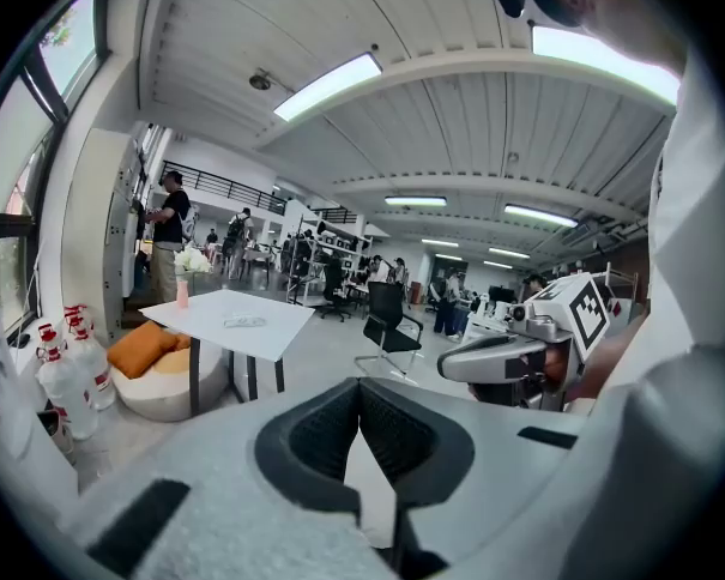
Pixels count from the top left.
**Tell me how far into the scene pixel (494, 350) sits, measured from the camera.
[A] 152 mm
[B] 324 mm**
[A]

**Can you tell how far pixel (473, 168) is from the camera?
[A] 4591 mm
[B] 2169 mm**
[B]

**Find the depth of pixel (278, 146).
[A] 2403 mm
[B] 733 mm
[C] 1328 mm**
[A]

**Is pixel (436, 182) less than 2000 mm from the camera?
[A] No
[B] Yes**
[A]

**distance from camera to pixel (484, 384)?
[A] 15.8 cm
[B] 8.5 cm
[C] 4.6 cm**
[A]

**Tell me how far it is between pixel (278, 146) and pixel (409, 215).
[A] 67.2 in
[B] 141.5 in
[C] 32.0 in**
[B]

